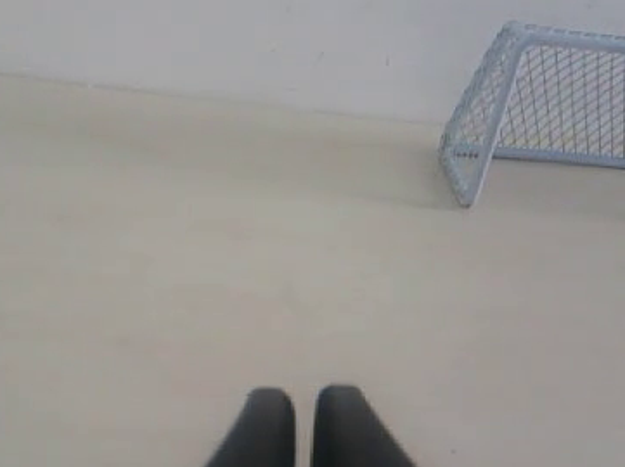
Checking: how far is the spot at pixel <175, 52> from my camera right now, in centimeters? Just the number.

66.3

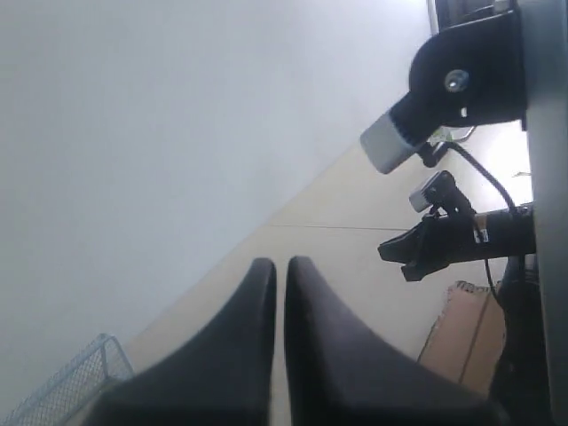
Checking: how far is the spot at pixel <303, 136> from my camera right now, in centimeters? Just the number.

130.3

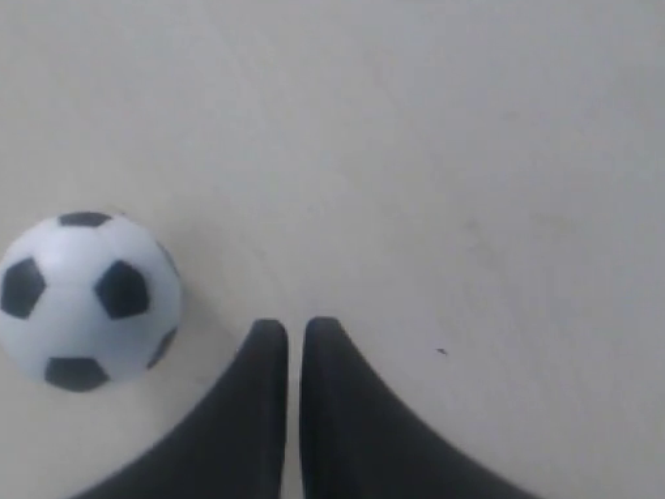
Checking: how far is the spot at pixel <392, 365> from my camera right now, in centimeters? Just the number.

13.7

